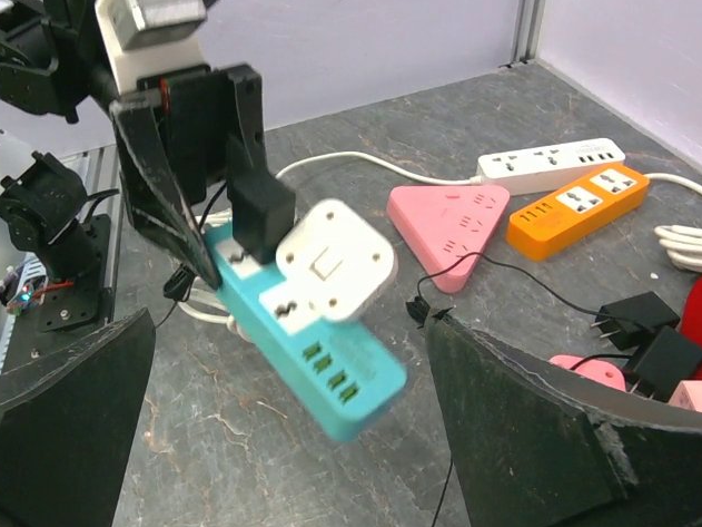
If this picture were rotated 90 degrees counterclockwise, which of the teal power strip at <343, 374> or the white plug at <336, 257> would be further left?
The white plug.
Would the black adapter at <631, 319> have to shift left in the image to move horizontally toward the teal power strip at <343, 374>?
Yes.
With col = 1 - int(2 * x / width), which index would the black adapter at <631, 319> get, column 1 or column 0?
Column 0.
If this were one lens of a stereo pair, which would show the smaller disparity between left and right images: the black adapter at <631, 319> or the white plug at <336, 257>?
The black adapter.
